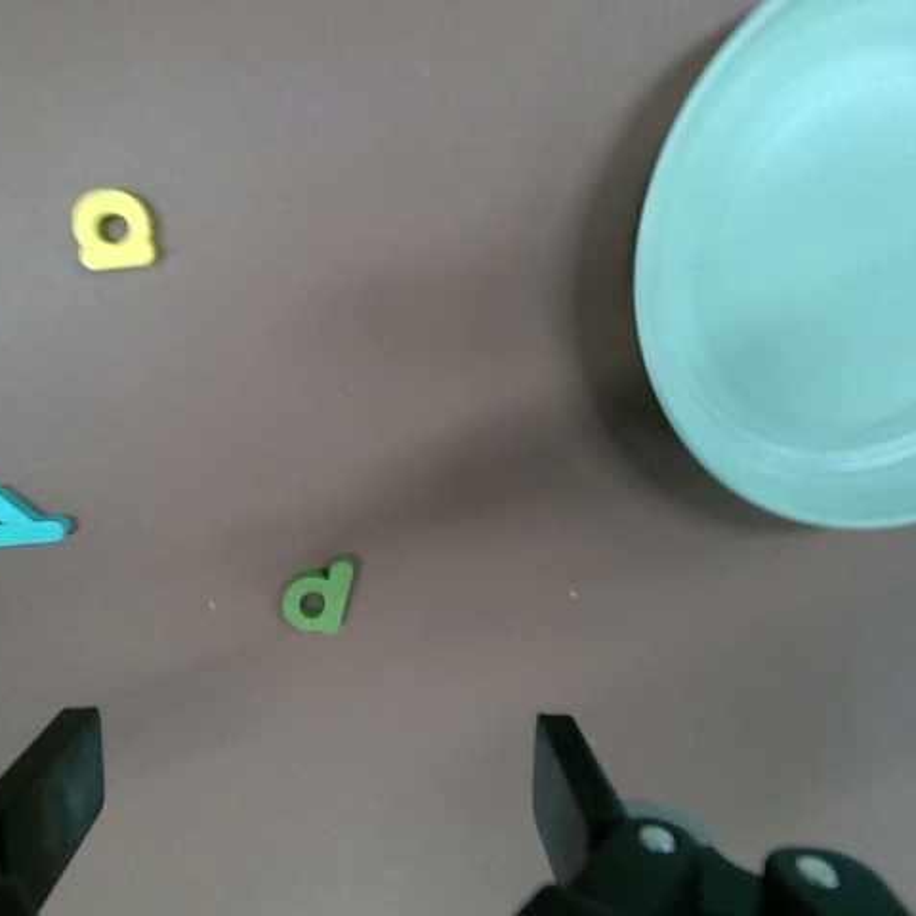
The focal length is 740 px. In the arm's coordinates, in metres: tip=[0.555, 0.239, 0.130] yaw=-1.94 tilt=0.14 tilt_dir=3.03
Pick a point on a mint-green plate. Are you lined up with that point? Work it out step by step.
Mint-green plate: at (827, 268)
Going straight down, the gripper lands at: (329, 528)
Error right in the picture ~ 0.185 m
Error up in the picture ~ 0.098 m
Picture right, in the arm's axes = (cos(yaw), sin(yaw)) = (cos(-1.94), sin(-1.94)) = (-0.361, -0.933)
Picture up, in the arm's axes = (-sin(yaw), cos(yaw)) = (0.933, -0.361)
Move = error right * picture right + error up * picture up = 0.185 * (-0.361, -0.933) + 0.098 * (0.933, -0.361) = (0.025, -0.208) m
Goal = tip + move = (0.555, 0.239) + (0.025, -0.208) = (0.580, 0.031) m
Length of the move = sqrt(0.025**2 + (-0.208)**2) = 0.209 m
Lined up (within 0.02 m)? 0.209 >= 0.02, so no
